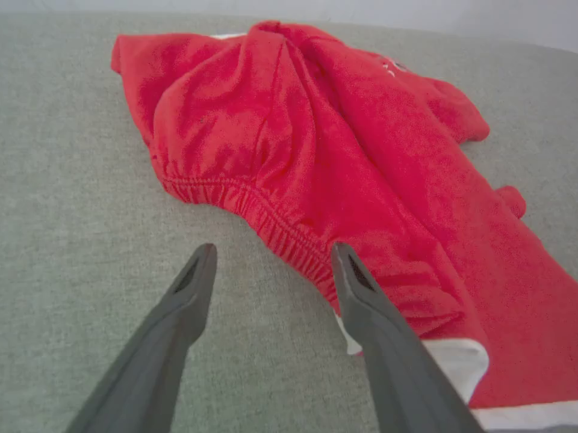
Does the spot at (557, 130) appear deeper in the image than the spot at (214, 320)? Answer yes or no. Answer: Yes.
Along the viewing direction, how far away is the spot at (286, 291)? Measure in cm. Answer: It's 14.3 cm away.
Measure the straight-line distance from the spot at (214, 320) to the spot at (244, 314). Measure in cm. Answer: Straight line: 1.3 cm.
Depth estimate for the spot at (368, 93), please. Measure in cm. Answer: Maybe 14.7 cm.
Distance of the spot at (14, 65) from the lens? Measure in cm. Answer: Approximately 18.0 cm.
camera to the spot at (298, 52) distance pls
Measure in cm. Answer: Around 15.0 cm.
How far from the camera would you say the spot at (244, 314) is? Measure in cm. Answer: Looks like 13.5 cm.
